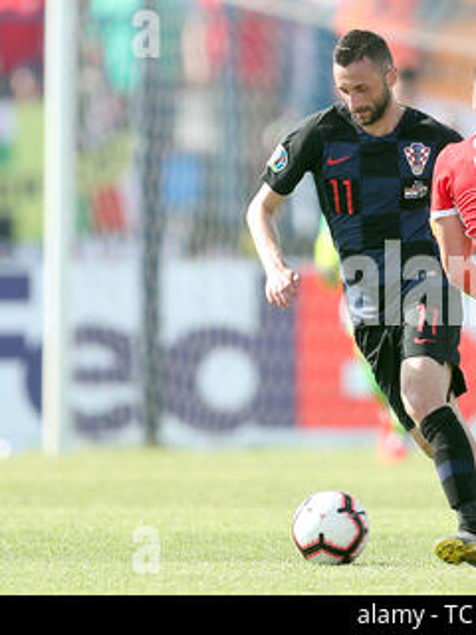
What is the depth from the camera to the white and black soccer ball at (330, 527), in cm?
1243.0
